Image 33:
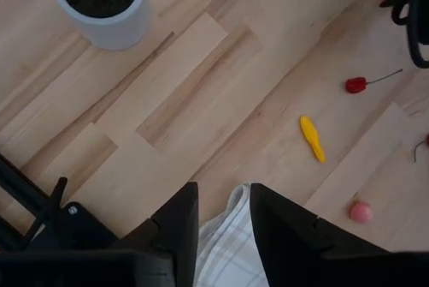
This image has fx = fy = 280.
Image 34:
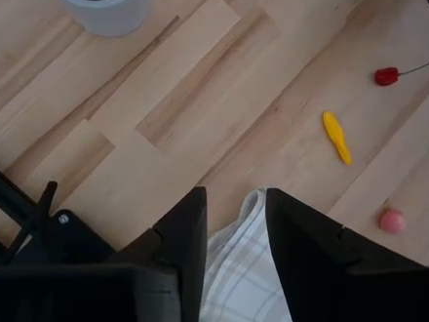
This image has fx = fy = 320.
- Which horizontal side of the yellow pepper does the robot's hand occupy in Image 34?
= left
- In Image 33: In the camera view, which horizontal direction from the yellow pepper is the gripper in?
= left
